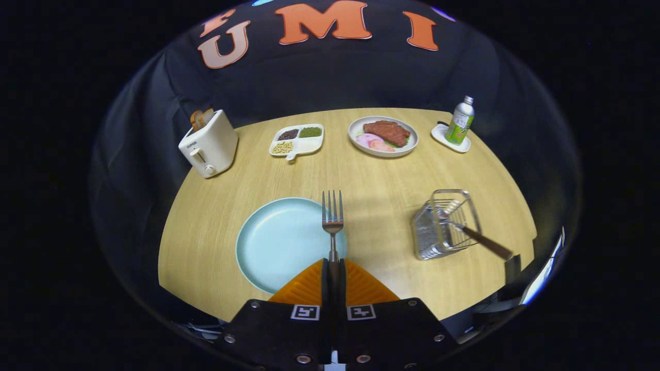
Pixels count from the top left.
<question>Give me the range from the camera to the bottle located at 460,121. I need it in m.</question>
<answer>0.332m.</answer>
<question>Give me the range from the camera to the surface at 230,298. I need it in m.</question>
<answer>0.215m.</answer>
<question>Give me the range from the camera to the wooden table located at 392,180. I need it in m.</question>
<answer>0.361m.</answer>
